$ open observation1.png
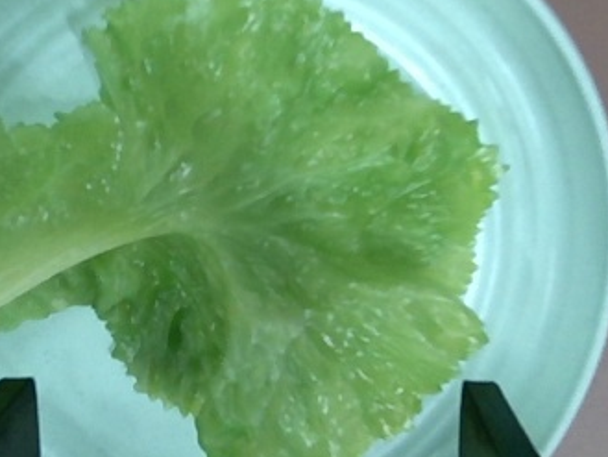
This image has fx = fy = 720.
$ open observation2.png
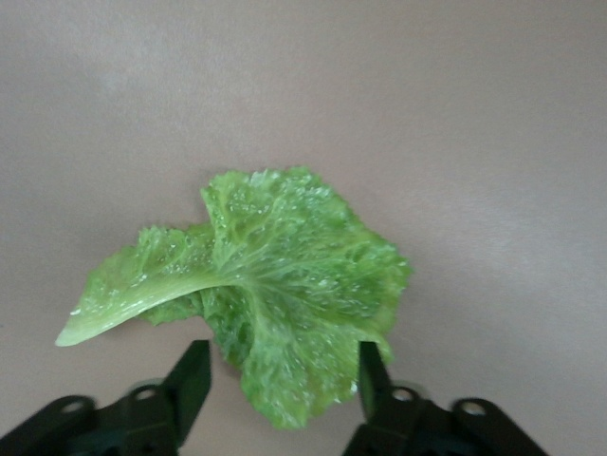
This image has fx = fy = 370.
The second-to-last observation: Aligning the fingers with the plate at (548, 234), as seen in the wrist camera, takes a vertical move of 3.6 centimeters up.
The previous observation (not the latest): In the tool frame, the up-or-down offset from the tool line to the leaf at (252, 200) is 5.0 centimeters up.
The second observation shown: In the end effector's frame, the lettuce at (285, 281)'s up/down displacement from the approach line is 3.5 centimeters up.
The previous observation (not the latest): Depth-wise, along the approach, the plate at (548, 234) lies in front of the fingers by 4.0 centimeters.
